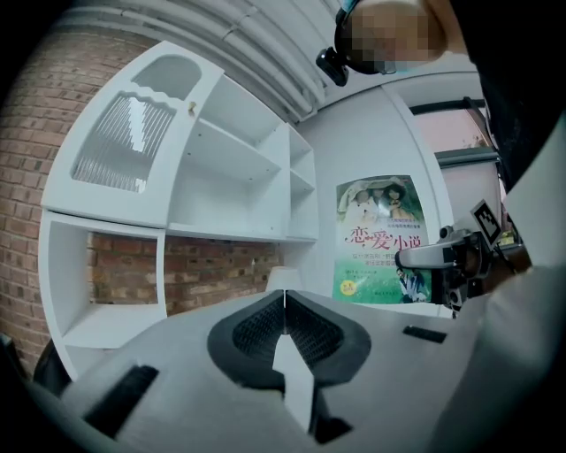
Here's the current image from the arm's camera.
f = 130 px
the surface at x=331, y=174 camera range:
106.1 cm
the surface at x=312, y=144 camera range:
121.8 cm
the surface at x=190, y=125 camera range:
25.8 cm
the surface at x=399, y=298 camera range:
12.6 cm
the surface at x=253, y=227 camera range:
65.0 cm
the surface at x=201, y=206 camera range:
50.4 cm
